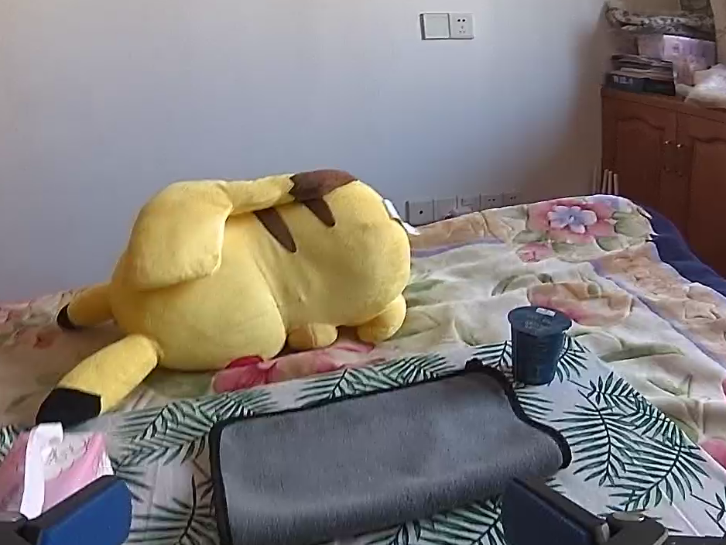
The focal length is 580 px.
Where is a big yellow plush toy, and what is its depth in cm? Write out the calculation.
Pixel: (227, 270)
Endpoints: (182, 182), (231, 361)
Size in pixels = sqrt((231 - 182)**2 + (361 - 182)**2) = 186 px
Actual size ~ 21.4 cm
Depth = focal length * actual size / size in pixels = 580 * 21.4 / 186 = 66.7 cm
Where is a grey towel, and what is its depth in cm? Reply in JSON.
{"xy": [347, 466], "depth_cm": 46.0}
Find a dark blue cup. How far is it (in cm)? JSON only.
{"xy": [540, 330], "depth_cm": 52.8}
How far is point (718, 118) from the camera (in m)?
1.137
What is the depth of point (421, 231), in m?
0.957
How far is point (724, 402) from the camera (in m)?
0.503
